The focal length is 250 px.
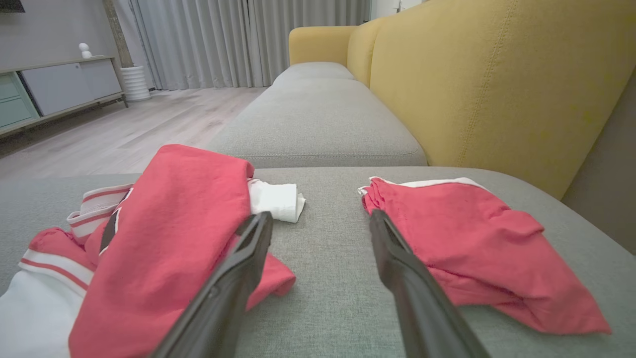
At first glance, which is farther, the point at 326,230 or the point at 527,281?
the point at 326,230

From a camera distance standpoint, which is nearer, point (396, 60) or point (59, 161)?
point (396, 60)

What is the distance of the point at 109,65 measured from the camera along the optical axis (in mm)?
2211

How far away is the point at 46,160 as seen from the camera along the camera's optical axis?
1388 mm

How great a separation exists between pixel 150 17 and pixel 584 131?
13.442 feet

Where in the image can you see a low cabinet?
[50,89]

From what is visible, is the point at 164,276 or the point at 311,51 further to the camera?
the point at 311,51

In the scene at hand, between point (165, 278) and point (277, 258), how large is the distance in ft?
0.298

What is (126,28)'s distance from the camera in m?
2.758

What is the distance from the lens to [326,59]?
94.28 inches

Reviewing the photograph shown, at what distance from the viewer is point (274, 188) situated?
0.283 metres

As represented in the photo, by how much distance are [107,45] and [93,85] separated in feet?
2.796

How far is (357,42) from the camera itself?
1.714 m

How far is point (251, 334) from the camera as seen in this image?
0.556 feet

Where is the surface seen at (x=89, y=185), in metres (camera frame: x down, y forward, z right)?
(-0.022, 0.368, -0.354)

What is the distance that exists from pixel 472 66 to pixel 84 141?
225.6 centimetres

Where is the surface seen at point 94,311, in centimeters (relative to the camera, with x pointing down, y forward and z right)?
(6.1, 12.9, -12.2)

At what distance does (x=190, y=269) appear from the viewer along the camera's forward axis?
0.169 meters

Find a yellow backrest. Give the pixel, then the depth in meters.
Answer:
(497,74), 0.429 meters
